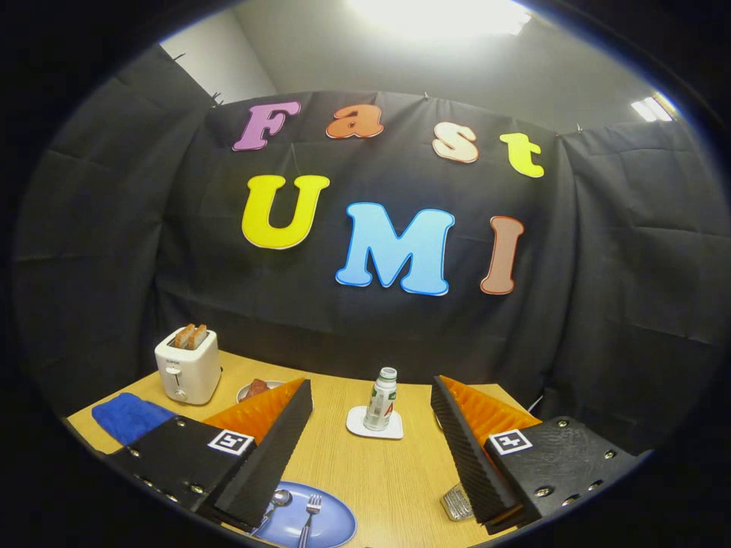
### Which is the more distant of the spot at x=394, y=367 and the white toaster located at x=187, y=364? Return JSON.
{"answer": "spot at x=394, y=367"}

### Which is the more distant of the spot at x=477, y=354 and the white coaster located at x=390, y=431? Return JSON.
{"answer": "spot at x=477, y=354"}

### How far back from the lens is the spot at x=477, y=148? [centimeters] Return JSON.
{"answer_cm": 75.7}

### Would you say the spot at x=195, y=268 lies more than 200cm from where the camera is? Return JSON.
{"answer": false}

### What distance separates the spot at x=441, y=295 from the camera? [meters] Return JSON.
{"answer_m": 0.765}

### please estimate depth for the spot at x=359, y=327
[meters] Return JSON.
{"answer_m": 0.782}

